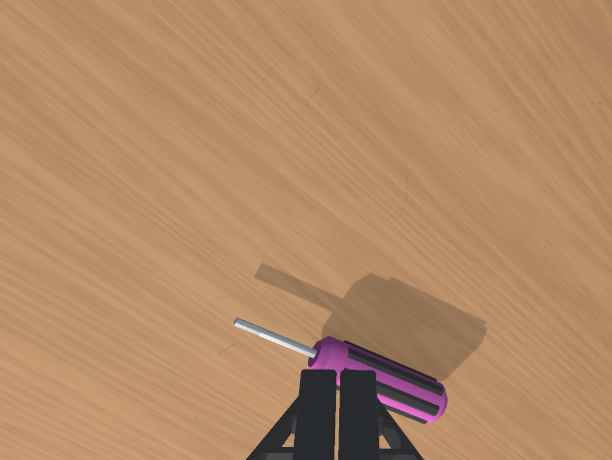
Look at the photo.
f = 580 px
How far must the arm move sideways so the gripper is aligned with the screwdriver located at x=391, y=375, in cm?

The TCP must translate sideways to align with the screwdriver located at x=391, y=375, by 1.8 centimetres right.

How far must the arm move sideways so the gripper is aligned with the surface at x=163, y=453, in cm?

The TCP must translate sideways to align with the surface at x=163, y=453, by 8.2 centimetres left.

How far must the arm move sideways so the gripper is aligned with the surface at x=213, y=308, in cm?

The TCP must translate sideways to align with the surface at x=213, y=308, by 4.9 centimetres left.

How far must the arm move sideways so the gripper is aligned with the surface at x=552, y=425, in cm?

The TCP must translate sideways to align with the surface at x=552, y=425, by 9.1 centimetres right.

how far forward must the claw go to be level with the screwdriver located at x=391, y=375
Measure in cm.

The approach-axis offset between the TCP and the screwdriver located at x=391, y=375 is 5.1 centimetres.

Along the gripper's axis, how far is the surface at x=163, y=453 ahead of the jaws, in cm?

Along the tool axis, the surface at x=163, y=453 sits beyond the tool tip by 6.1 centimetres.

